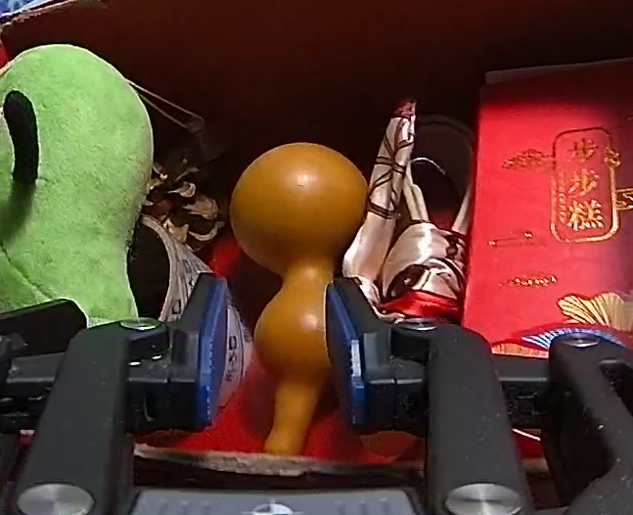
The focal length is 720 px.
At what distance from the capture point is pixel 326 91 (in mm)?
311

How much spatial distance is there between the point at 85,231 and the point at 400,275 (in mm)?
111

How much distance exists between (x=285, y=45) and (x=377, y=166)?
64 millimetres

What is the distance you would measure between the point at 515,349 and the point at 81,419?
169 millimetres

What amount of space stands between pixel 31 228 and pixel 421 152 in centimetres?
15.3

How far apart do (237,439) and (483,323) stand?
12.2 cm

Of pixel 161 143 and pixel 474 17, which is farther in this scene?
pixel 161 143

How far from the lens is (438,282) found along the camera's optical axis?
0.808 ft

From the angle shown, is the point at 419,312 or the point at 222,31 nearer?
the point at 419,312

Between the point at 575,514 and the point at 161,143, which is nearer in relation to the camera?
the point at 575,514

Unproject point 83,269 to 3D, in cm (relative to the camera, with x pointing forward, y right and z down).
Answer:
(24.6, -8.0, 0.6)

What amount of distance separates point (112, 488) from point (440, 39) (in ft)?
0.811

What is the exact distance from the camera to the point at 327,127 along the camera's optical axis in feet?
1.083

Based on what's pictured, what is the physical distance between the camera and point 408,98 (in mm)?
285

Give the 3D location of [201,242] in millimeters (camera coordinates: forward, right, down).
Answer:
(343, -54, -7)

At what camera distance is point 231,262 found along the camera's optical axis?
0.338m

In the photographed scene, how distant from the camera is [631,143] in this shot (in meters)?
0.238

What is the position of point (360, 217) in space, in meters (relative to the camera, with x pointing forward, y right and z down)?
(0.291, 0.017, -0.016)

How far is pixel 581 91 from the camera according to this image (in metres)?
0.257

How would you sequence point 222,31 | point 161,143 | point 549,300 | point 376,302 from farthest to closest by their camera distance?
point 161,143, point 222,31, point 376,302, point 549,300

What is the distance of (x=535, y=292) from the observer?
0.227 meters

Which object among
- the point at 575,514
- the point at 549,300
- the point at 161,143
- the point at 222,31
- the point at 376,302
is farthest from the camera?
the point at 161,143

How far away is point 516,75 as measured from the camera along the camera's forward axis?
0.904 feet
